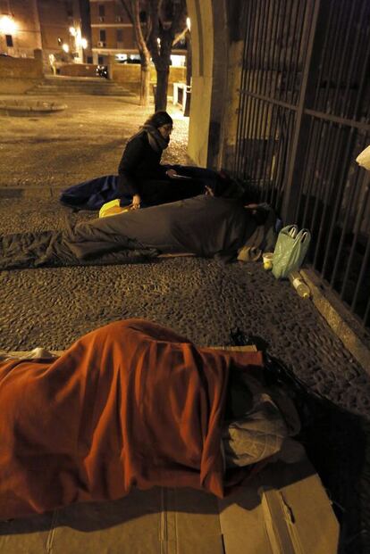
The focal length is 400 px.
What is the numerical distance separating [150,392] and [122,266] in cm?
234

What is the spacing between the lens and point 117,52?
5072 centimetres

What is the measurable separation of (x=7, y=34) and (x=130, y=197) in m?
45.1

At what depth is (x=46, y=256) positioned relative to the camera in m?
3.54

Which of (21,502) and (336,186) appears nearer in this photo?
(21,502)

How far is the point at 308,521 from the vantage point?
60.1 inches

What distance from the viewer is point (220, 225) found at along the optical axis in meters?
3.68

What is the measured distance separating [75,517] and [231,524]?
0.59m

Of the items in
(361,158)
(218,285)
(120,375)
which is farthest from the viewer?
(218,285)

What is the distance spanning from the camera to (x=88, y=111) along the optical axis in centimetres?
1405

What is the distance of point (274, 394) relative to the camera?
1585 mm

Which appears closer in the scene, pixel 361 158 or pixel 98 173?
pixel 361 158

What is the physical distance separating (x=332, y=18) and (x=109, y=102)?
1657 cm

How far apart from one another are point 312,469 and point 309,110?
2642 mm

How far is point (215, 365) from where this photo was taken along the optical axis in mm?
1424

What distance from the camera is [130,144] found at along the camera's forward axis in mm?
4383

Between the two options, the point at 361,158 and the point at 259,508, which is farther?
the point at 361,158

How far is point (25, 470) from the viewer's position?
1.36m

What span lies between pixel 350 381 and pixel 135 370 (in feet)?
5.08

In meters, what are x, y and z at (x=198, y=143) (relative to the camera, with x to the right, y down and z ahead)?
(0.21, -2.04, 6.16)

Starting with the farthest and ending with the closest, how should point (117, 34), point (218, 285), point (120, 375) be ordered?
point (117, 34)
point (218, 285)
point (120, 375)

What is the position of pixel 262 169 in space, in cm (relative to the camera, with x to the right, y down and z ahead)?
(89, -124, 466)

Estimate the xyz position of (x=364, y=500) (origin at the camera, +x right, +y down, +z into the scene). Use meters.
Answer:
(0.76, 0.95, 1.72)
